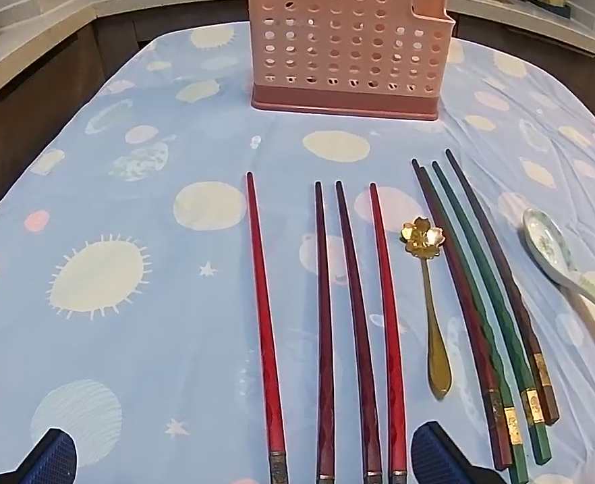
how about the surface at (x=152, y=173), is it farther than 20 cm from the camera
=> yes
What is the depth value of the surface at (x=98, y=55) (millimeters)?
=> 809 mm
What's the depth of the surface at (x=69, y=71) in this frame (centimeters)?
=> 68.5 cm
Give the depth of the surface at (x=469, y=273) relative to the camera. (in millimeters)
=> 238 mm
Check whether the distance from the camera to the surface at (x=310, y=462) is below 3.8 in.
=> no
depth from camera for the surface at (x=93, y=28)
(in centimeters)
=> 76.1 cm
